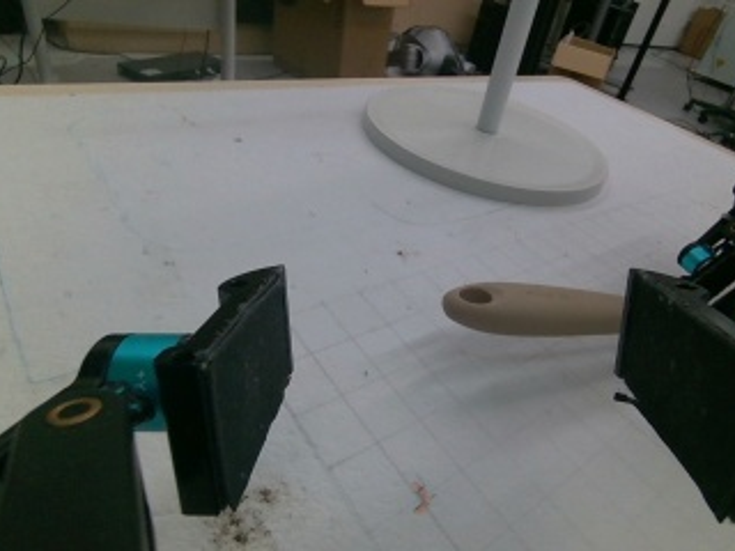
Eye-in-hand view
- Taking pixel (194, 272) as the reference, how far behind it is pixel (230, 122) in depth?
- roughly 5.4 inches
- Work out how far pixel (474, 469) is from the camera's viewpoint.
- roughly 6.8 inches
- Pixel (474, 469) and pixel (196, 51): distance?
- roughly 94.6 inches
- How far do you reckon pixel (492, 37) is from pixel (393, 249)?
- roughly 125.4 inches
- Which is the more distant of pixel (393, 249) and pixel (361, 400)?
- pixel (393, 249)
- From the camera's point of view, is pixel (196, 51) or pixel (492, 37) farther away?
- pixel (492, 37)
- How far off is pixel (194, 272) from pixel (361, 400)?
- roughly 4.0 inches
